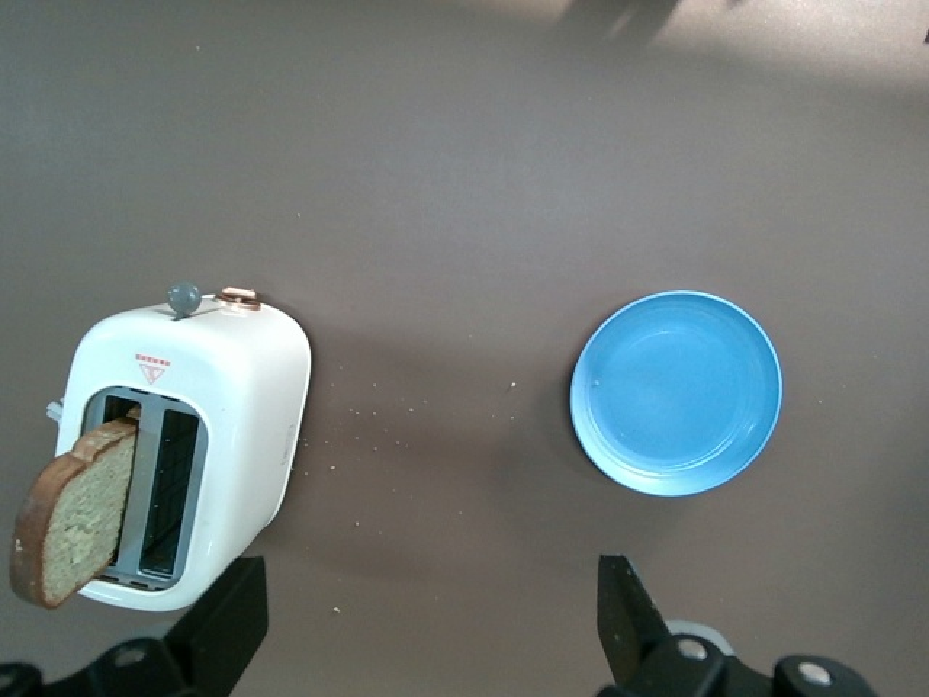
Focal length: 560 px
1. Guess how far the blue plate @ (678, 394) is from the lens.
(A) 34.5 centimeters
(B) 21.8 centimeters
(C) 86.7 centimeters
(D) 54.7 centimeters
D
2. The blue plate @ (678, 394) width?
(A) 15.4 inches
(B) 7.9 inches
B
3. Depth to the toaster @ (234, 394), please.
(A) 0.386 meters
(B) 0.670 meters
A
